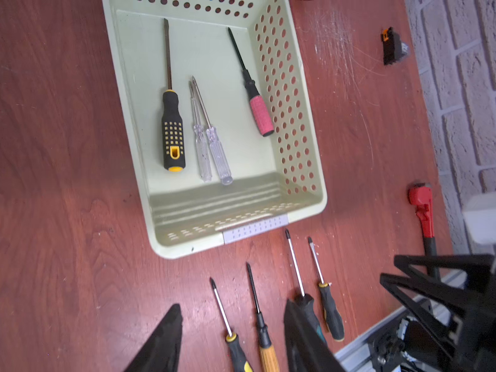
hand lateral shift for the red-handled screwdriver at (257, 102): Right: 3cm.
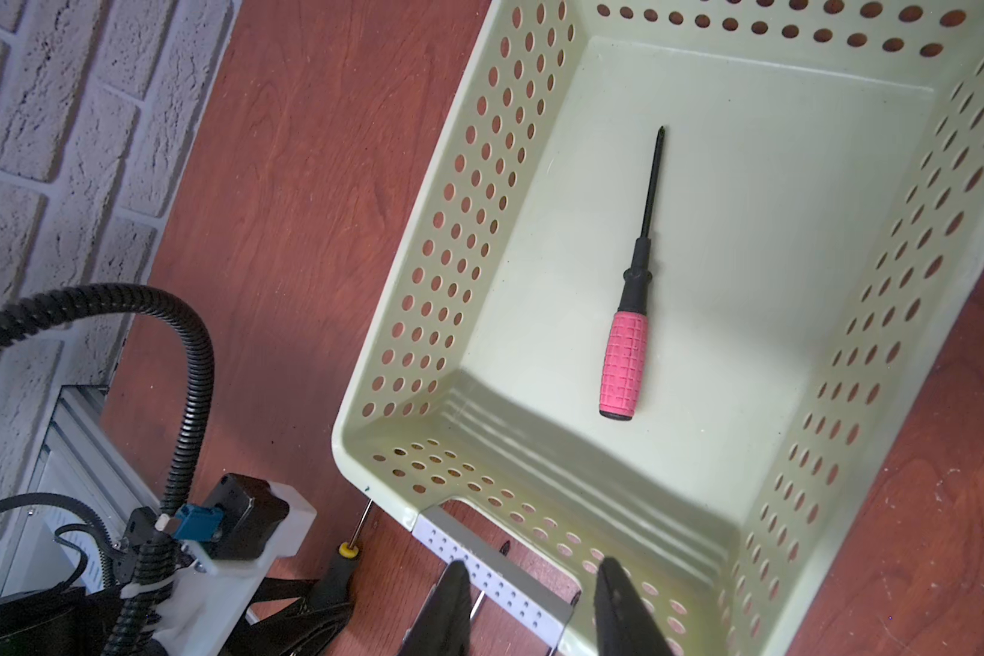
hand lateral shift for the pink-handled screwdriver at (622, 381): Right: 4cm.
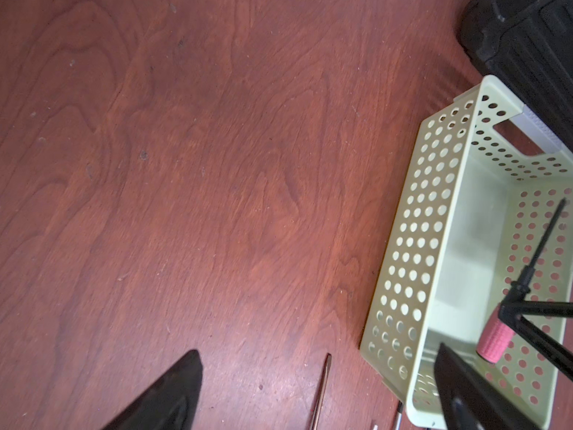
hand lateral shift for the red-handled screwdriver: Right: 17cm.
